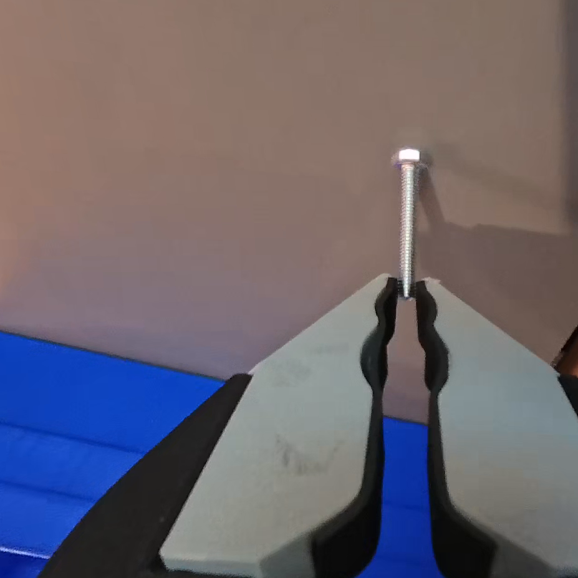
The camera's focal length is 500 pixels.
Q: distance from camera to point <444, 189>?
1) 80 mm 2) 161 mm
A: 2)
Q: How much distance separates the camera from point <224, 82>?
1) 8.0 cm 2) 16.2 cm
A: 2)
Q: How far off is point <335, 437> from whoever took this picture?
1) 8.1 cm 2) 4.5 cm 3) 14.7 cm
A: 1)
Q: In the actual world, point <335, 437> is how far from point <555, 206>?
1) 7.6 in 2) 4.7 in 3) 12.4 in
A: 2)
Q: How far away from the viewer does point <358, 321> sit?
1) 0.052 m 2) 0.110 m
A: 2)
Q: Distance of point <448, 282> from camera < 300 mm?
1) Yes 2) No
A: 1)
